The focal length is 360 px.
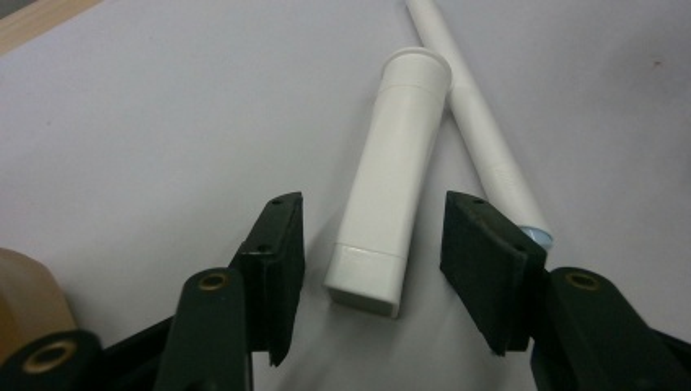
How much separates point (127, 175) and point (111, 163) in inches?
0.45

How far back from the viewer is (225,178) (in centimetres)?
13.7

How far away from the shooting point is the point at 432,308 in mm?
105

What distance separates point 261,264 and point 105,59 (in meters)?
0.185

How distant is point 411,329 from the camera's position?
102mm

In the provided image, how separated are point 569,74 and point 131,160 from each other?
0.630 ft

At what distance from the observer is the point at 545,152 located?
0.436 ft

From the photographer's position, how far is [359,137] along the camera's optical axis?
14.3cm

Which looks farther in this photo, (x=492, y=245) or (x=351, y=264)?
(x=351, y=264)

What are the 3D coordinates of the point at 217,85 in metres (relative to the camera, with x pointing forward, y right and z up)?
(0.168, -0.061, 0.052)

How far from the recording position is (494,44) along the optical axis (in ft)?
0.557

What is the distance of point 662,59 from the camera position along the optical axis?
156mm

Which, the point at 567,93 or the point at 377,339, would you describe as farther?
the point at 567,93

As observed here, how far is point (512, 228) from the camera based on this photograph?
0.075 metres

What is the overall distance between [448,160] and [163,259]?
0.108m

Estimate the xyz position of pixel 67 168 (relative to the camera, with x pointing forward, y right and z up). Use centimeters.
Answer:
(14.5, -11.5, 1.1)

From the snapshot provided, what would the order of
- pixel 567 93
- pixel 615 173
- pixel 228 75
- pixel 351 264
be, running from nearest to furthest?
pixel 351 264 → pixel 615 173 → pixel 567 93 → pixel 228 75
